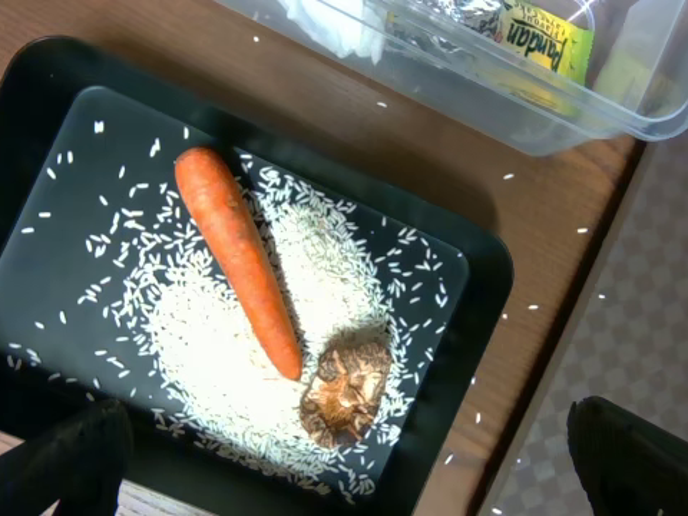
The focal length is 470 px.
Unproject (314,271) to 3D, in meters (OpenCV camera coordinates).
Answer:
(-0.017, 0.008, 0.270)

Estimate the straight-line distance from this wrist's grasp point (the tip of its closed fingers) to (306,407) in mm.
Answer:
171

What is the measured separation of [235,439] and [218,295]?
0.084m

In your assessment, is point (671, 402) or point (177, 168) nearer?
point (177, 168)

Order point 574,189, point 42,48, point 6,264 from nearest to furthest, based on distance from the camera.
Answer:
1. point 42,48
2. point 6,264
3. point 574,189

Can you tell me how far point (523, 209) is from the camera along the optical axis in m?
0.284

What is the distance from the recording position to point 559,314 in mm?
286

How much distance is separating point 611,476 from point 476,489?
227mm

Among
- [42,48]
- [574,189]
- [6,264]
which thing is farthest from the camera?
[574,189]

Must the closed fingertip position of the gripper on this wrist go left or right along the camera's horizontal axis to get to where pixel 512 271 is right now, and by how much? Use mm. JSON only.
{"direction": "right", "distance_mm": 87}

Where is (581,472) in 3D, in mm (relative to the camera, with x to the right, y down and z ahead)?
(48, 43, 93)

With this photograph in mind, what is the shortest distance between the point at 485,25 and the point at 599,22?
86 mm

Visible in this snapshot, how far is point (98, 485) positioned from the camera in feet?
0.277

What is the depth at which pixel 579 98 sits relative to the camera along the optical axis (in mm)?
188

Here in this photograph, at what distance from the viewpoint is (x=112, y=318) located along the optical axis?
0.861ft

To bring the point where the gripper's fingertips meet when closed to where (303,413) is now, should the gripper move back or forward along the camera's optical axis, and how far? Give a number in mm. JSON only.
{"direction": "forward", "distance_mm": 163}

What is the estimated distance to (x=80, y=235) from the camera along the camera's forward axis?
260 millimetres

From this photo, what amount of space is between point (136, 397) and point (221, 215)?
11.7 cm

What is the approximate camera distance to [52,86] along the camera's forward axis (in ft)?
0.807

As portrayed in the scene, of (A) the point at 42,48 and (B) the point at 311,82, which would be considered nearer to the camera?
(A) the point at 42,48

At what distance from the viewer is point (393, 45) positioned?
225mm

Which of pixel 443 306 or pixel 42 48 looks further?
pixel 443 306

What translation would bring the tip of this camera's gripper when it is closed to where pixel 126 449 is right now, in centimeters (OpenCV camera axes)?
(-4.5, 0.5, 0.0)

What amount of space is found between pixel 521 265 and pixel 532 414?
0.091 m

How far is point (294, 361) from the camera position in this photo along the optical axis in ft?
0.841

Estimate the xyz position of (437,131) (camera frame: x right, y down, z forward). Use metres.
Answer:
(0.057, -0.076, 0.280)

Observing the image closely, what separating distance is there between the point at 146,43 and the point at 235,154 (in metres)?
0.082
